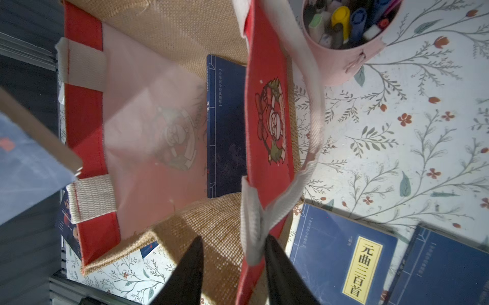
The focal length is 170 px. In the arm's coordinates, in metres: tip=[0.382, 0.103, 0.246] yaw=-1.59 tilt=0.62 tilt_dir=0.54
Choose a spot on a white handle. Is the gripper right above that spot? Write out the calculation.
White handle: pixel (254, 232)
Where the gripper would land: (283, 185)
Gap right in the picture ≈ 0.011 m, after correcting for the viewing angle (in raw pixels, the point is left of the landing spot)
Gap up in the picture ≈ 0.011 m, after correcting for the viewing angle (in raw pixels, the point is below the landing spot)
Picture right, in the arm's axes = (cos(yaw), sin(yaw)) = (cos(-1.59), sin(-1.59)) = (-0.019, -1.000)
Picture up, in the arm's axes = (-sin(yaw), cos(yaw)) = (1.000, -0.019)
Move = gap right × picture right + gap up × picture up = 0.011 × (-0.019, -1.000) + 0.011 × (1.000, -0.019) = (0.011, -0.011) m
Goal = tip + move = (0.382, 0.103) + (0.011, -0.011) = (0.393, 0.092) m
Length of the move = √(0.011² + (-0.011)²) = 0.016 m
Lined up (within 0.02 m)? 0.016 < 0.02, so yes
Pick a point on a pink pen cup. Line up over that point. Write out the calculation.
Pink pen cup: pixel (343, 52)
Where the gripper would land: (283, 185)
Gap right in the picture ≈ 0.076 m
Gap up in the picture ≈ 0.150 m
Picture right, in the arm's axes = (cos(yaw), sin(yaw)) = (cos(-1.59), sin(-1.59)) = (-0.019, -1.000)
Picture up, in the arm's axes = (-sin(yaw), cos(yaw)) = (1.000, -0.019)
Move = gap right × picture right + gap up × picture up = 0.076 × (-0.019, -1.000) + 0.150 × (1.000, -0.019) = (0.149, -0.079) m
Goal = tip + move = (0.382, 0.103) + (0.149, -0.079) = (0.531, 0.024) m
Length of the move = √(0.149² + (-0.079)²) = 0.169 m
Lined up to begin with (within 0.02 m)? 0.169 ≥ 0.02, so no
